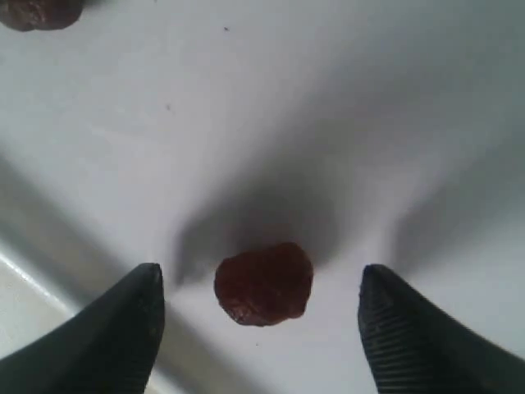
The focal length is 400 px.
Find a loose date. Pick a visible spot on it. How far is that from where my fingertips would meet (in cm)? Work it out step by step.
Where the fingertips would meet: pixel (266, 294), depth: about 12.0 cm
Loose date: pixel (264, 283), depth: about 11.0 cm
Ahead = object depth - fingertip depth = 11.0 - 12.0 = -1.0 cm
Right of the fingertips: about -0.1 cm
Down from the fingertips: about -0.6 cm
Straight-line distance = sqrt(ahead^2 + right^2 + down^2) = sqrt((-1.0)^2 + (-0.1)^2 + (-0.6)^2) = 1.2 cm
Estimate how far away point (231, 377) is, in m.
0.14
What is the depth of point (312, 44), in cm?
12.0
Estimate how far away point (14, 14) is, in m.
0.10
